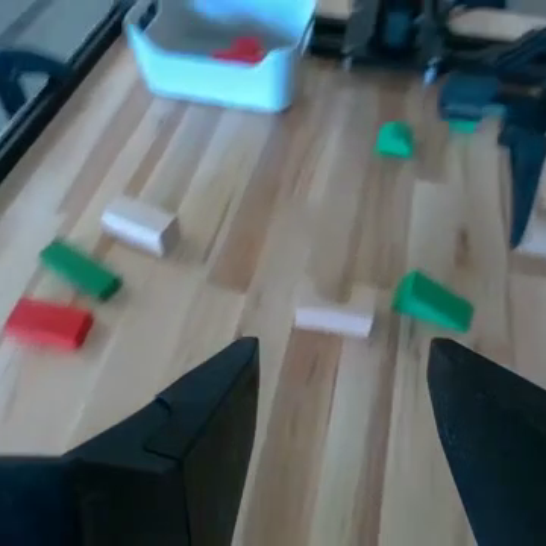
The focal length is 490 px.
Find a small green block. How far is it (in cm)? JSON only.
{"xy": [396, 141], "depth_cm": 52.7}
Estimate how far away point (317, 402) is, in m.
0.370
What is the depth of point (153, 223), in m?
0.430
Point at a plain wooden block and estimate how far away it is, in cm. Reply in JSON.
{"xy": [137, 220], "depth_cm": 43.2}
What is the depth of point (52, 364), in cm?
38.1
